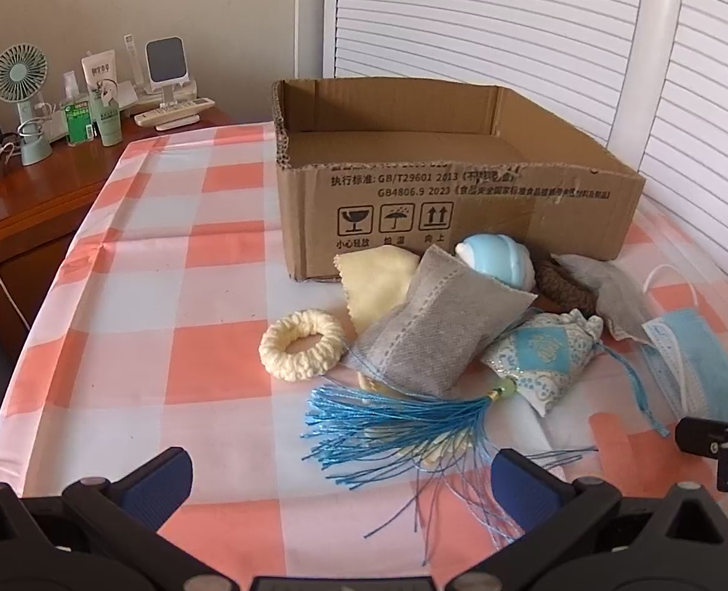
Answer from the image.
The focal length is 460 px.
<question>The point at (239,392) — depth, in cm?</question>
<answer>21.9</answer>
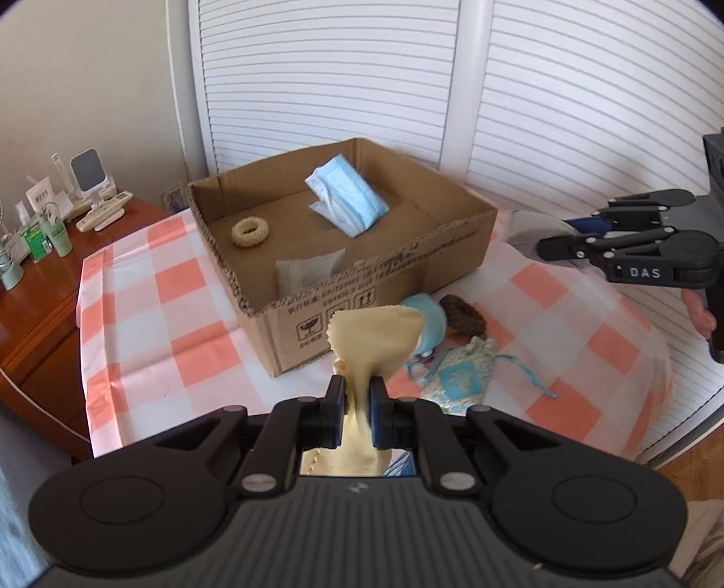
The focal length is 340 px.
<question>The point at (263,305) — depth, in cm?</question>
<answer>29.0</answer>
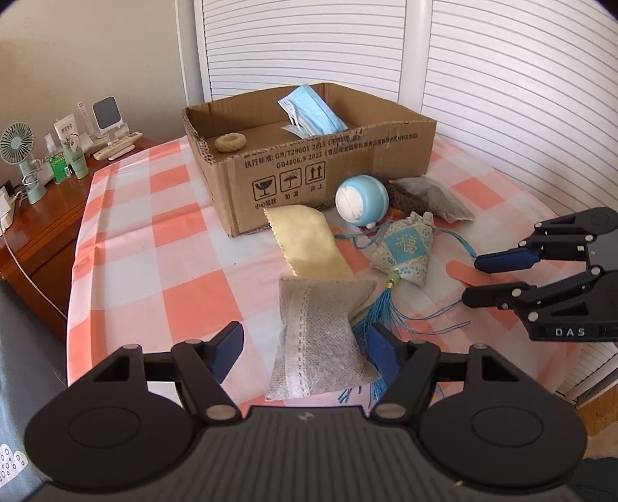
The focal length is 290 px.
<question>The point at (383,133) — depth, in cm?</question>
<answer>25.2</answer>
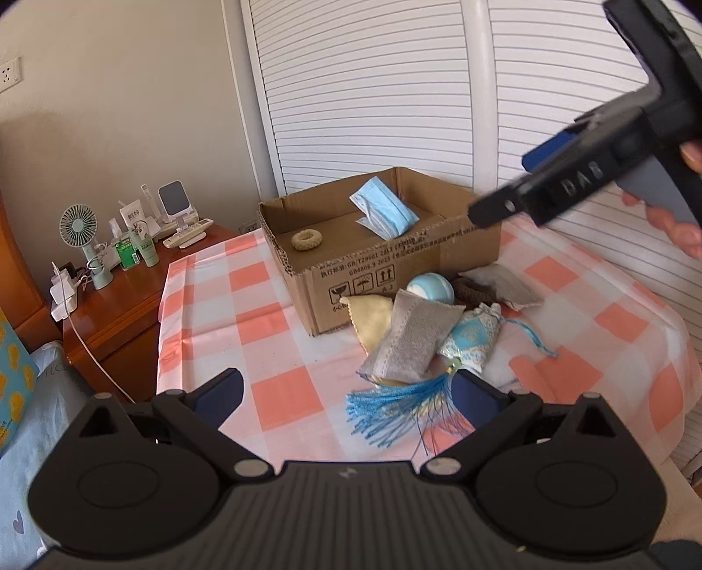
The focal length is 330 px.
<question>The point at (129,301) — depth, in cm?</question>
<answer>55.5</answer>
